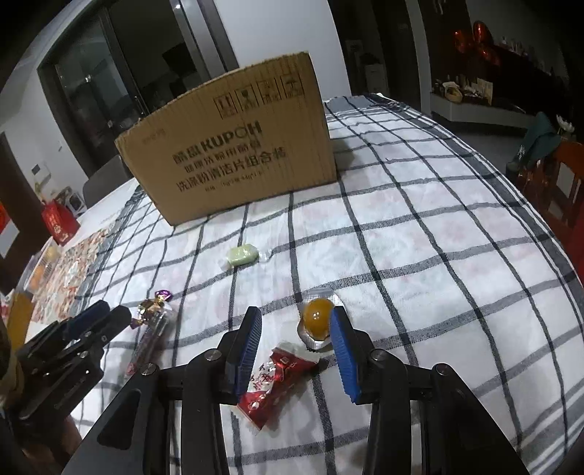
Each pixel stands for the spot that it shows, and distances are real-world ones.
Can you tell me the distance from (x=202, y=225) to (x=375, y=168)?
0.750 feet

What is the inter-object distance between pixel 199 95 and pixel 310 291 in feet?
0.666

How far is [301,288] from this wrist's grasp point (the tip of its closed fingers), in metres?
0.046

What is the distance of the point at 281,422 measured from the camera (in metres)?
0.112

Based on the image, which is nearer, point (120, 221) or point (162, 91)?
point (120, 221)

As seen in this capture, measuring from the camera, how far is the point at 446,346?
0.372ft

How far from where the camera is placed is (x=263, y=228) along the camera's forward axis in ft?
0.762

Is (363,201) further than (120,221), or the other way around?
(120,221)

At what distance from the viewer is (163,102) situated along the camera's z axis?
268.0cm

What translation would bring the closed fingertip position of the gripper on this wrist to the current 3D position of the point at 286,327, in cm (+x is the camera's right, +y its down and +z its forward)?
(-0.8, 1.8, 2.7)

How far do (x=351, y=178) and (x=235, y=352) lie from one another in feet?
0.756

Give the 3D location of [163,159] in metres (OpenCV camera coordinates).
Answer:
(-0.147, -0.103, 0.204)

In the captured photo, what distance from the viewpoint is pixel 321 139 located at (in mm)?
207

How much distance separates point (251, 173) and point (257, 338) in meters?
0.184

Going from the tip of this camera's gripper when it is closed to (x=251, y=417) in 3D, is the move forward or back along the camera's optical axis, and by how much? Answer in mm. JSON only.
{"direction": "back", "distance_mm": 24}

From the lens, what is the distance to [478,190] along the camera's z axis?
186mm

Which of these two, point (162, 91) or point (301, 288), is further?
point (162, 91)

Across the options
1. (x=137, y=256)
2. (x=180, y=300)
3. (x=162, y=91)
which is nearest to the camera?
(x=180, y=300)

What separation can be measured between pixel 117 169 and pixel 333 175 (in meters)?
0.879

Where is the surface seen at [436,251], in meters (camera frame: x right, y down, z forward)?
(0.117, 0.000, 0.160)

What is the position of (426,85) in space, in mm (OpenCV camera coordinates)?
(1401, -1770, 1597)

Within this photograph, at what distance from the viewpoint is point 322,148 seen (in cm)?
21.5

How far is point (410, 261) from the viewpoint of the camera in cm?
16.3

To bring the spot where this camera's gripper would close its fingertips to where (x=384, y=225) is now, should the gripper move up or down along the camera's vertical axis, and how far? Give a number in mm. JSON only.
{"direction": "up", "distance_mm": 60}

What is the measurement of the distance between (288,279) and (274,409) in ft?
0.334

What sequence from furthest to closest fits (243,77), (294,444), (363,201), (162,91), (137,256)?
(162,91) > (137,256) > (363,201) > (243,77) > (294,444)

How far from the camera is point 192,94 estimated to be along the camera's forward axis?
0.157 meters
